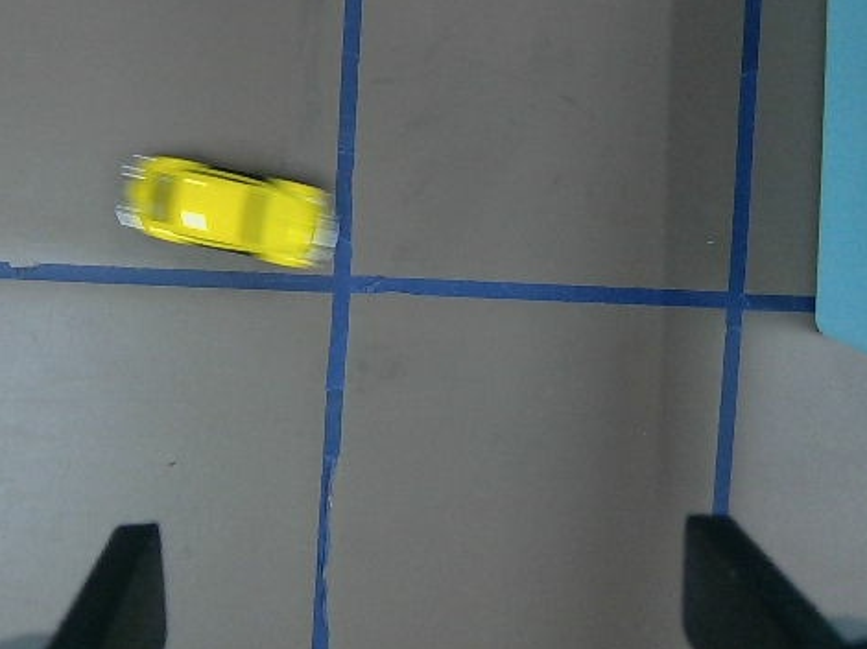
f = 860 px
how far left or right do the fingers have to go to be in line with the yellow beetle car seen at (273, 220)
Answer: Left: 0.058 m.
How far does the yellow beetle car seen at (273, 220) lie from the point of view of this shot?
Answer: About 0.480 m.
